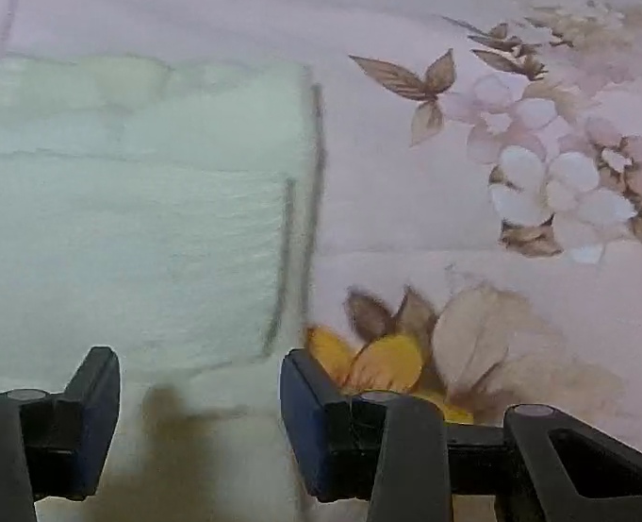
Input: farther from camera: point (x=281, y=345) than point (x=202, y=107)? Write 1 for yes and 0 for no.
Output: 0
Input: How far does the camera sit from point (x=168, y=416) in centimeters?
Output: 18.6
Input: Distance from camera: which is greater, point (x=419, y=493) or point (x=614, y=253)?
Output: point (x=614, y=253)
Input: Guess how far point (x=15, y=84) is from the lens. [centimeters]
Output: 28.1
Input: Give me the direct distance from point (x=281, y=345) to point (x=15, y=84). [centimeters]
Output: 17.7
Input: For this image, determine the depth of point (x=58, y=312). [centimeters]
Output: 20.5
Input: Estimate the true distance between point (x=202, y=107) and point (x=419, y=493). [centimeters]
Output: 22.3
